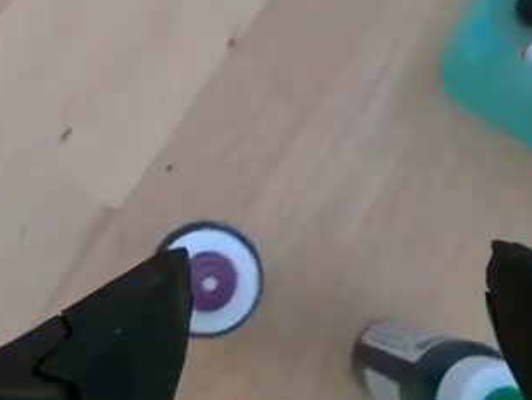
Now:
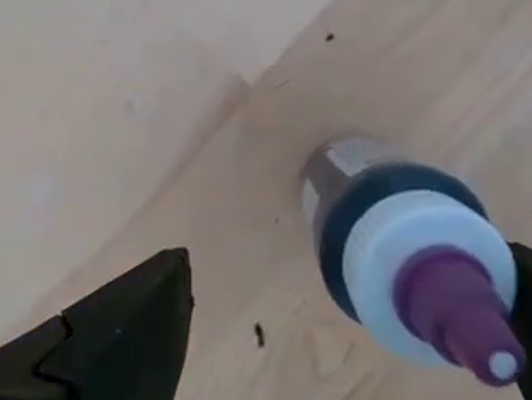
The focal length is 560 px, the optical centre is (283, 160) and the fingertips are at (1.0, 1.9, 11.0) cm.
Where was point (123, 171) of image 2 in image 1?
[19, 288]
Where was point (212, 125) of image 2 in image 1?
[89, 241]
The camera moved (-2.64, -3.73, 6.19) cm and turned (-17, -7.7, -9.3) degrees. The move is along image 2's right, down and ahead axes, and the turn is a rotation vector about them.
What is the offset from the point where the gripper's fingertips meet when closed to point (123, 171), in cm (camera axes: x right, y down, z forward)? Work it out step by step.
In image 1: (19, 288)
Lens distortion: small
Without the rotation = (19, 288) rotated by (17, 7.7, 9.3) degrees = (106, 82)
Disparity in y = 82 − 171 = -89 px
Pixels from centre = 82 − 160 = -78 px
Depth = (focal length × move down − pixels from centre × move ahead) ÷ disparity = (560 × (-3.73) − (-78) × 6.19) ÷ (-89) = (-2088.8 − (-482.82)) ÷ (-89) = -1605.98 ÷ (-89) = 18.0 cm
Right of the camera = (x − centre x) × depth ÷ focal length = (123 − 283) × 18.0 ÷ 560 = -5.1 cm
Down from the camera = (y − centre y) × depth ÷ focal length = (171 − 160) × 18.0 ÷ 560 = 0.4 cm
Offset = (right, down, depth) − fingertips = (-5.1, 0.4, 18.0) − (1.0, 1.9, 11.0) = (-6.1, -1.5, 7.0) cm
Would the fingertips close on that exact spot? no
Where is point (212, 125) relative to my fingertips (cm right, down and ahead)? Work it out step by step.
In image 1: (89, 241)
Lens distortion: small
Without the rotation = (89, 241) rotated by (17, 7.7, 9.3) degrees = (172, 48)
Disparity in y = 48 − 125 = -77 px
Pixels from centre = 48 − 160 = -112 px
Depth = (focal length × move down − pixels from centre × move ahead) ÷ disparity = (560 × (-3.73) − (-112) × 6.19) ÷ (-77) = (-2088.8 − (-693.28)) ÷ (-77) = -1395.52 ÷ (-77) = 18.1 cm
Right of the camera = (x − centre x) × depth ÷ focal length = (212 − 283) × 18.1 ÷ 560 = -2.3 cm
Down from the camera = (y − centre y) × depth ÷ focal length = (125 − 160) × 18.1 ÷ 560 = -1.1 cm
Offset = (right, down, depth) − fingertips = (-2.3, -1.1, 18.1) − (1.0, 1.9, 11.0) = (-3.3, -3.0, 7.1) cm
Would the fingertips close on that exact spot? no
